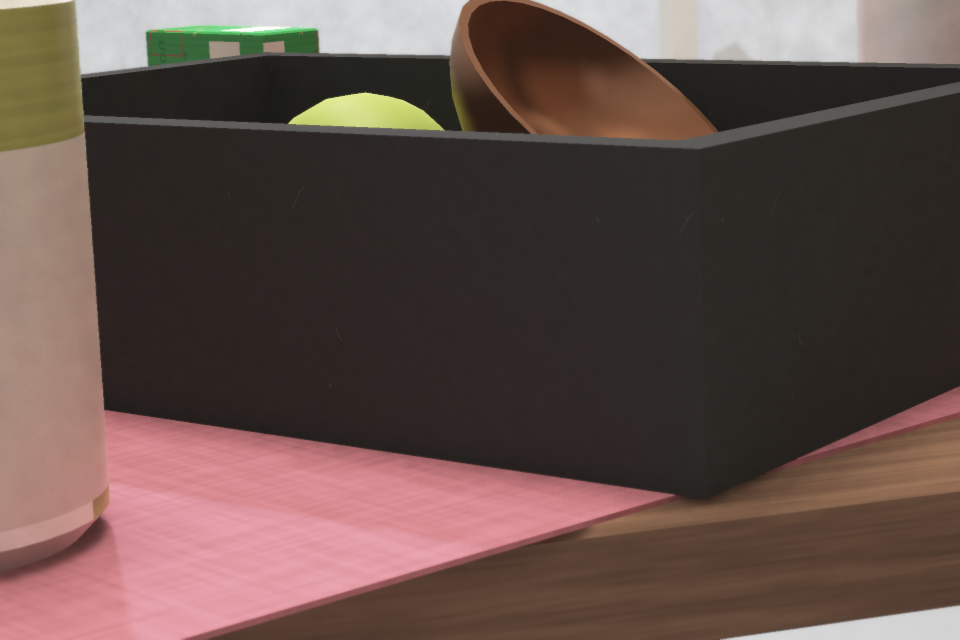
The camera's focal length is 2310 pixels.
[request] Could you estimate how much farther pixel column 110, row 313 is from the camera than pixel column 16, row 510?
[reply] about 14.0 cm
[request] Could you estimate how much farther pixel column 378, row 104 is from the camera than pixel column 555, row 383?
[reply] about 17.7 cm
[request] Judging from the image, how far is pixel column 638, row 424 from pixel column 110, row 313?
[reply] about 16.1 cm
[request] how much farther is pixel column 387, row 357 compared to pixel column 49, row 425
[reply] about 8.2 cm
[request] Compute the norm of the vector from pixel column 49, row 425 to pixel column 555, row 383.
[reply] about 11.6 cm
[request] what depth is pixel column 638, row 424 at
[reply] about 49.9 cm
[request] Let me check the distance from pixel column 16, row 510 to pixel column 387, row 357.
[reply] about 11.5 cm
